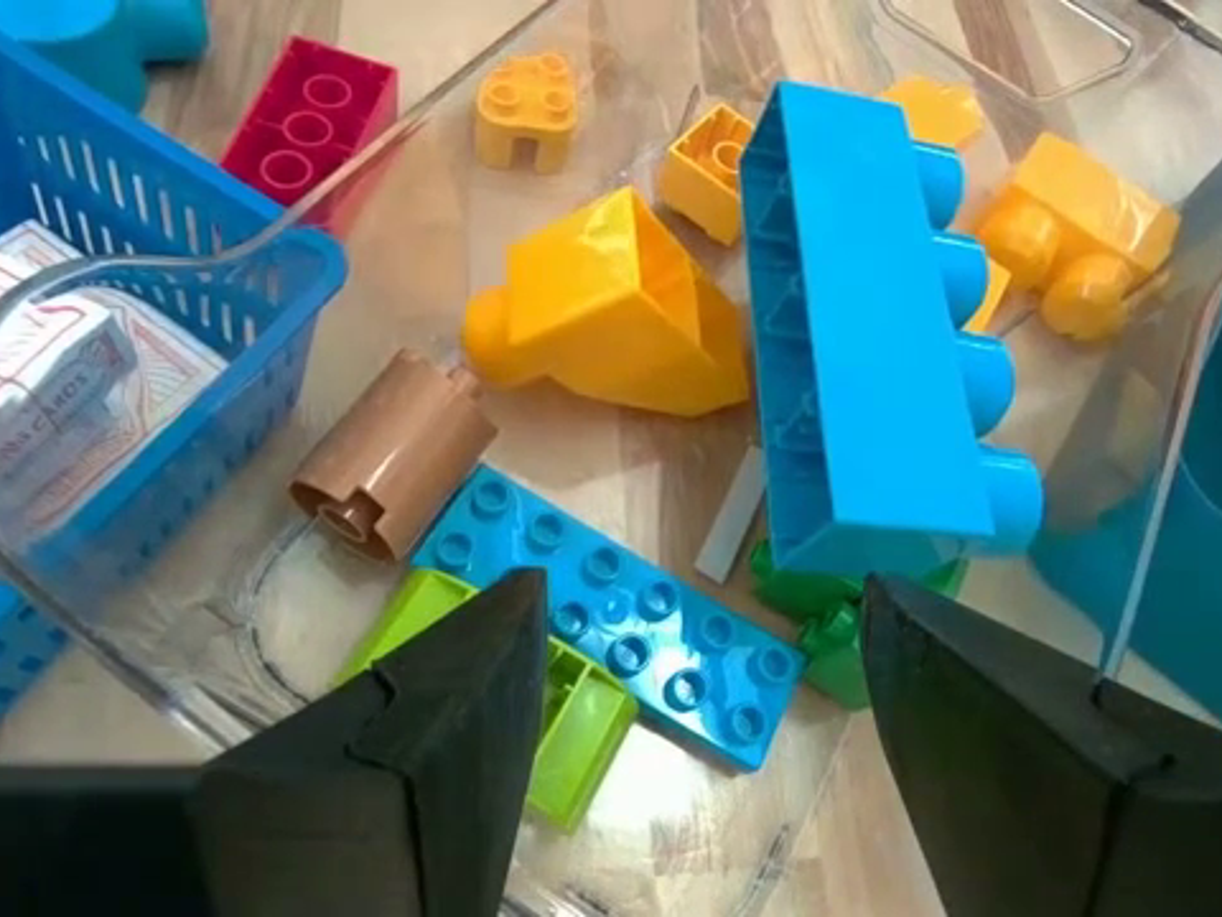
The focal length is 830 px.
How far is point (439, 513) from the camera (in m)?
0.205
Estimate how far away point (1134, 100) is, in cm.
38.5
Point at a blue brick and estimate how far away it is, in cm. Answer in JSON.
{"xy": [711, 673], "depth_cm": 20.2}
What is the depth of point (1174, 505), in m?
0.200
